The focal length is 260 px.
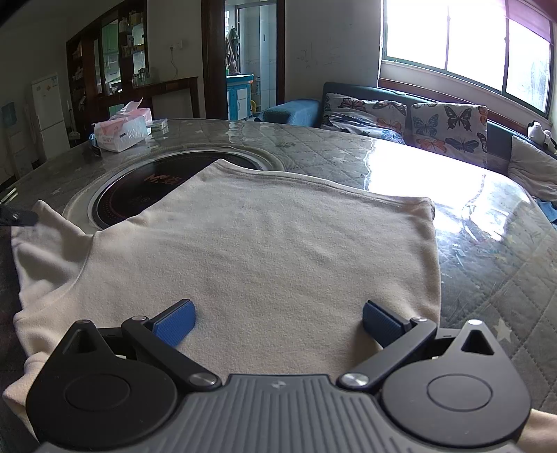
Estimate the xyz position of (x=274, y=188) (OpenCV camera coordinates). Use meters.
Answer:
(-0.004, -0.059, 0.284)

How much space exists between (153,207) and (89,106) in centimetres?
435.0

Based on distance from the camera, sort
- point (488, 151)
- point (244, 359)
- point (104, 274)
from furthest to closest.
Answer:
point (488, 151) > point (104, 274) > point (244, 359)

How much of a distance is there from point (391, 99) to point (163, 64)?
7.581 feet

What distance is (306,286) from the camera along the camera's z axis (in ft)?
0.56

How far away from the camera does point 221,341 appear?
0.448 ft

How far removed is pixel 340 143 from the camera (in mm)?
445

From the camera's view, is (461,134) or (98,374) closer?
(98,374)

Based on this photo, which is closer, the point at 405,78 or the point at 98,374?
the point at 98,374

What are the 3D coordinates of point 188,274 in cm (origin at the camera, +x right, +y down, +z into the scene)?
(-6.5, 2.4, 17.9)

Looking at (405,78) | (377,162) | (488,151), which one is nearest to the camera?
(377,162)

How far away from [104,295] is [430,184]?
0.40 meters

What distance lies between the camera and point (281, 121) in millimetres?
1287

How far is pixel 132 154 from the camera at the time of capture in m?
0.43

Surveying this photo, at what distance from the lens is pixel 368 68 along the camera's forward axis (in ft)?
5.16

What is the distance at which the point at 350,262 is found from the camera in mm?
188

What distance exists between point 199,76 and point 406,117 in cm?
193.3

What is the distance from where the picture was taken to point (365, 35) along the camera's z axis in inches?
55.48

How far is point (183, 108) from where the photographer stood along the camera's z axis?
7.432 ft

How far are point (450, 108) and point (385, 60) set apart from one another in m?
1.04

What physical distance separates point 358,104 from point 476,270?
1748 millimetres

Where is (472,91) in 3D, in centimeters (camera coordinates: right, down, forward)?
(187.7, -145.2, 163.4)

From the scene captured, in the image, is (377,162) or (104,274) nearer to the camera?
(104,274)
